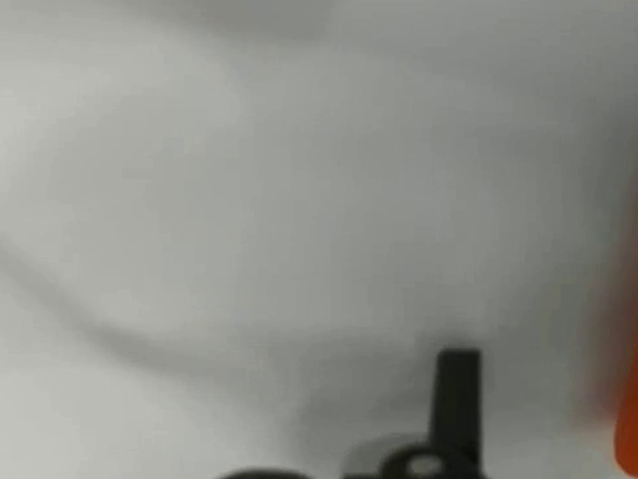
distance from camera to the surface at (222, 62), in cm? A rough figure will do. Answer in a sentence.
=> I'd estimate 14 cm.
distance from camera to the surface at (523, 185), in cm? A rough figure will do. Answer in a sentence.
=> I'd estimate 15 cm.
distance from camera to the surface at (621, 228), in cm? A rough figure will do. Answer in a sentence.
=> I'd estimate 15 cm.
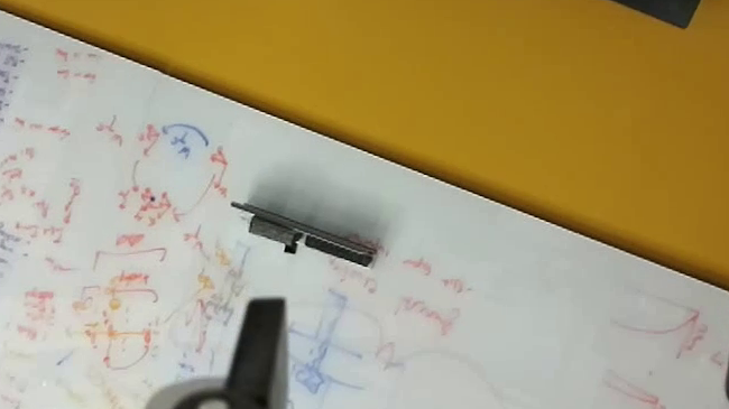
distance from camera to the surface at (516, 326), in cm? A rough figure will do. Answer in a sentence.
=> I'd estimate 141 cm.
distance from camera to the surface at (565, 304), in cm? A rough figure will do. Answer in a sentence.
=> I'd estimate 139 cm.
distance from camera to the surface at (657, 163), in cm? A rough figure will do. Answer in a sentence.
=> I'd estimate 135 cm.
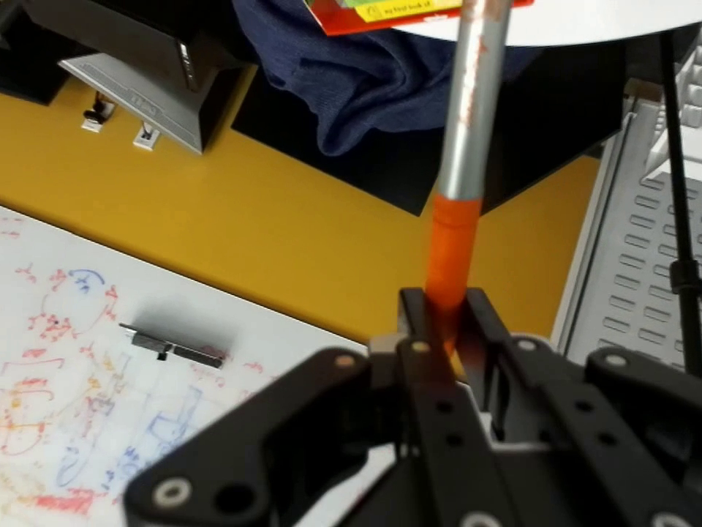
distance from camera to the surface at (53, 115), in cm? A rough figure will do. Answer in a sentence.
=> I'd estimate 176 cm.
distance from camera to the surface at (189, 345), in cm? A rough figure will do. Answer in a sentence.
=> I'd estimate 146 cm.
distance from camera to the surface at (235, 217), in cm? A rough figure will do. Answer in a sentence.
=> I'd estimate 157 cm.
